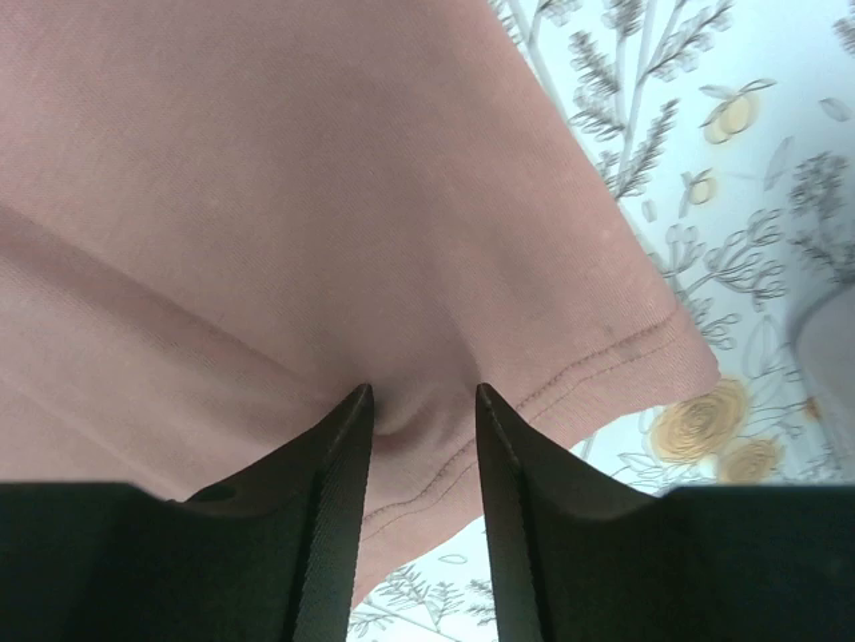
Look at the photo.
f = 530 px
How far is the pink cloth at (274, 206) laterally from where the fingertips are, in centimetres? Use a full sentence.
The lateral shift required before the jaws line up with the pink cloth at (274, 206) is 3.4 centimetres to the left.
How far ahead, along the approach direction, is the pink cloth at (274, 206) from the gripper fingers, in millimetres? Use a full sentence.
In the pointing direction, the distance still to close between the jaws and the pink cloth at (274, 206) is 18 millimetres.
